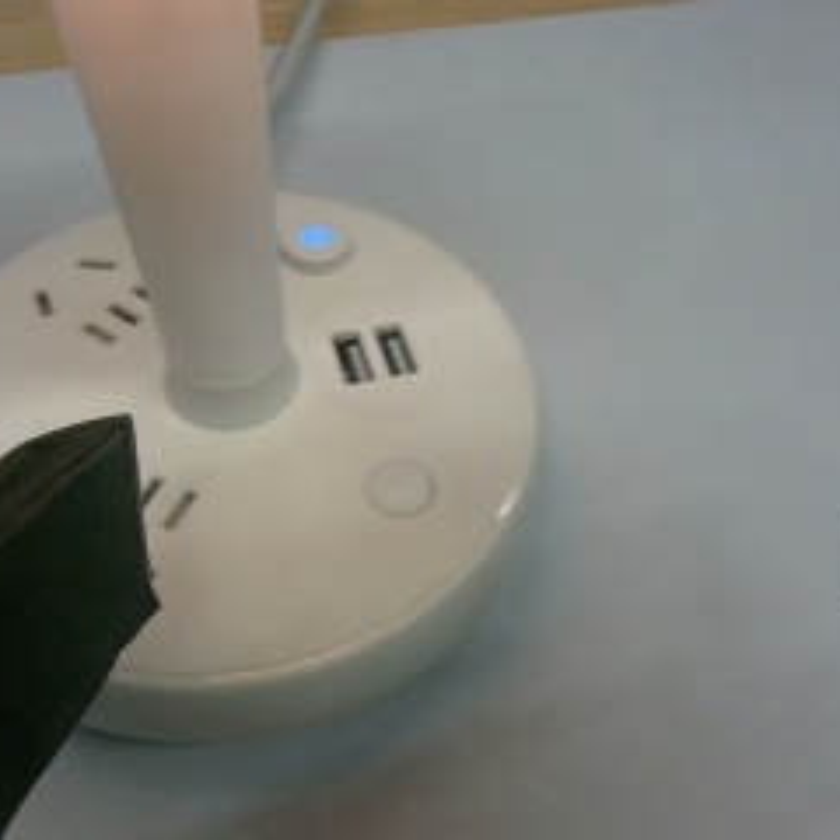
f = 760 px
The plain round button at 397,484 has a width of 1.2 cm.
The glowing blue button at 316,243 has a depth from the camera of 16.3 cm.
